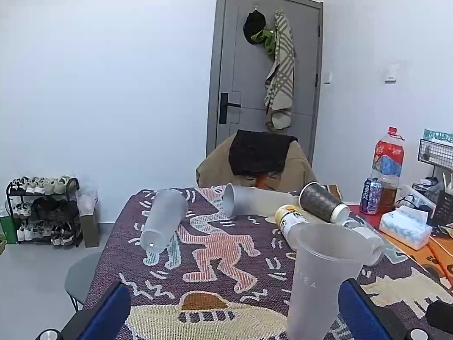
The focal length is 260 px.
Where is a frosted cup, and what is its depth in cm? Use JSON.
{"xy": [168, 210], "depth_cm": 55.7}
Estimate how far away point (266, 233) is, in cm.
61.4
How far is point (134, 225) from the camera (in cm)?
57.4
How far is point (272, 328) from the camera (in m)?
0.339
